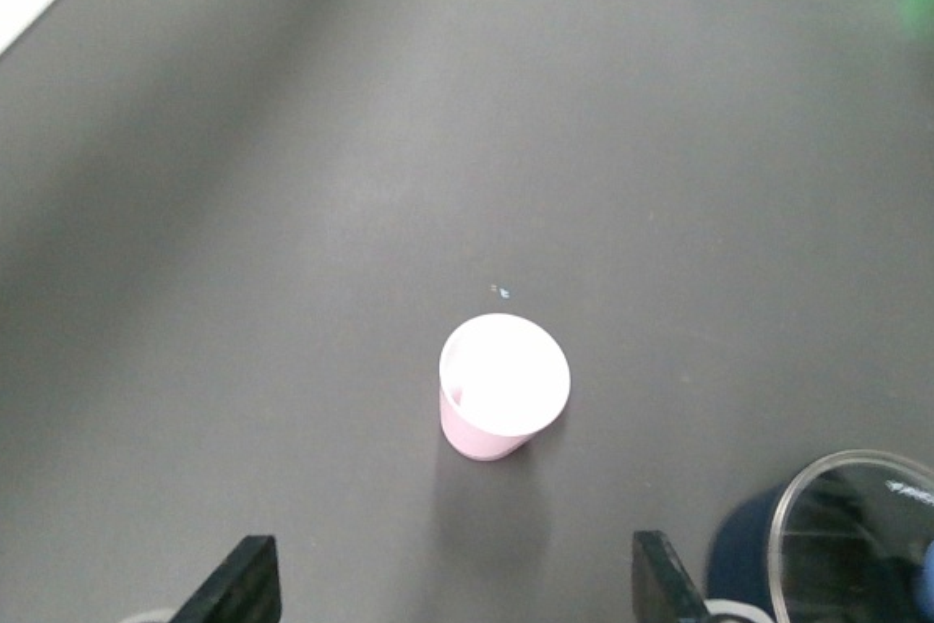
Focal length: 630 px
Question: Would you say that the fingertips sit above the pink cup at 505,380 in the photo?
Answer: No.

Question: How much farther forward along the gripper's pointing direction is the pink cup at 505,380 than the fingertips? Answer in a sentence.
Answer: To be level with the pink cup at 505,380, the gripper must still advance 23.6 centimeters.

